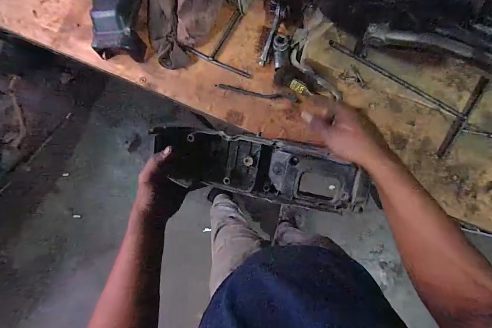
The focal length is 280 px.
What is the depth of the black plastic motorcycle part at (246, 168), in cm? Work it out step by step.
Edge pixels: (153, 150), (369, 187)
Real size ≈ 36.2 cm
Apparent size = sqrt((369 - 153)^2 + (187 - 150)^2) = 219 px
Depth = focal length * real size / apparent size = 280 * 36.2 / 219 = 46.3 cm
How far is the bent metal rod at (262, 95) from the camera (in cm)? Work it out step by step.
Edge pixels: (217, 87), (298, 99)
Real size ≈ 17.2 cm
Apparent size = sqrt((298 - 217)^2 + (99 - 87)^2) = 82 px
Depth = focal length * real size / apparent size = 280 * 17.2 / 82 = 58.7 cm
